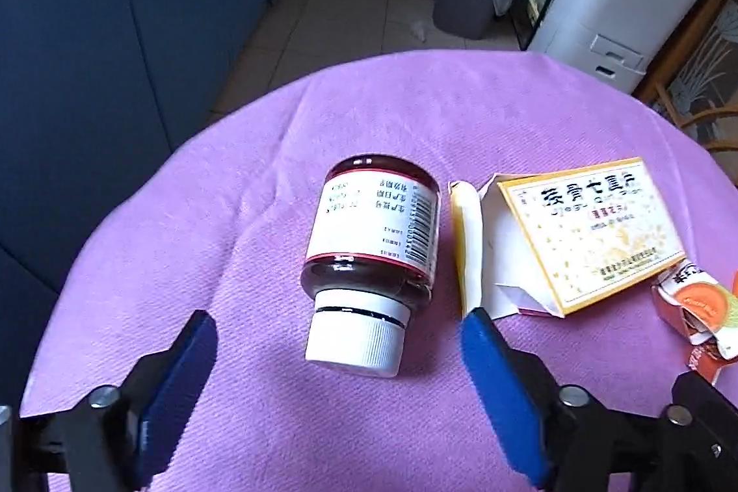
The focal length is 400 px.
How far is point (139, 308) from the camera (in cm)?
13.5
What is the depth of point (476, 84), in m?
0.217
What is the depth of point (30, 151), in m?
0.333
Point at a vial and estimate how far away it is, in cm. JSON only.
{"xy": [371, 259], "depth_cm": 11.3}
